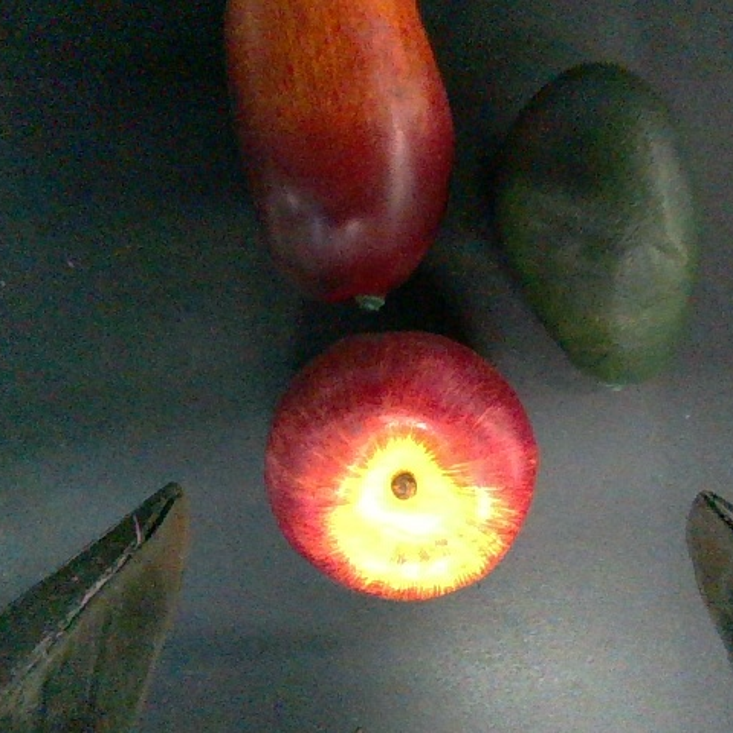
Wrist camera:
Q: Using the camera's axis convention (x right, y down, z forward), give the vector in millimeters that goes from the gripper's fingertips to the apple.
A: [-4, 4, 51]
